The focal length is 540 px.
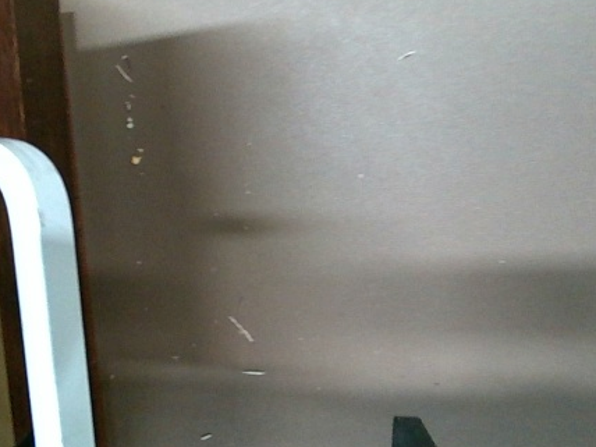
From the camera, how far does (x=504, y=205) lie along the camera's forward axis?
0.230m

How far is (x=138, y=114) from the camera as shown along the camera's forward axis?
0.880 ft

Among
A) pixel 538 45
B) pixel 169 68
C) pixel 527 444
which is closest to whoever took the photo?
pixel 538 45

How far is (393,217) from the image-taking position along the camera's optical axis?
0.243m

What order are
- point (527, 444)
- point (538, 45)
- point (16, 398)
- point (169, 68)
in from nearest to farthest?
point (16, 398)
point (538, 45)
point (527, 444)
point (169, 68)

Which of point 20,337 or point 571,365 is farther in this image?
point 571,365

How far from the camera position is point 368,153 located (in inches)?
9.53

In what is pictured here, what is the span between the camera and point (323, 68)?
0.242 metres

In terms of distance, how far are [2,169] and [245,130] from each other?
0.473ft

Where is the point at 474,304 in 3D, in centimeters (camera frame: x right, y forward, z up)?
(7.6, 23.9, -3.5)

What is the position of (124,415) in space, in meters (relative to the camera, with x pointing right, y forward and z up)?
(-0.096, 0.293, -0.107)

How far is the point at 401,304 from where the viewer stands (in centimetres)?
24.7

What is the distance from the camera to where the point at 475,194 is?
0.233 metres

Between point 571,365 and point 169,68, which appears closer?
point 571,365

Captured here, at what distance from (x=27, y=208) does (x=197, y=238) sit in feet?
0.493

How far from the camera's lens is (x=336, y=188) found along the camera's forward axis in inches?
9.75

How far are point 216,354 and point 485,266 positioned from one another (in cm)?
13.7

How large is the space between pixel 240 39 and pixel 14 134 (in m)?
0.120

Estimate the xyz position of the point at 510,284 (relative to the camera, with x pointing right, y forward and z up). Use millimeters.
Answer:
(90, 234, -26)

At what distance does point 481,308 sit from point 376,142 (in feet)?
0.280

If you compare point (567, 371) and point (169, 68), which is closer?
point (567, 371)

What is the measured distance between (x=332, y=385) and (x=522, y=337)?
0.290ft

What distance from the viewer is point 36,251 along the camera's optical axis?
0.389 feet
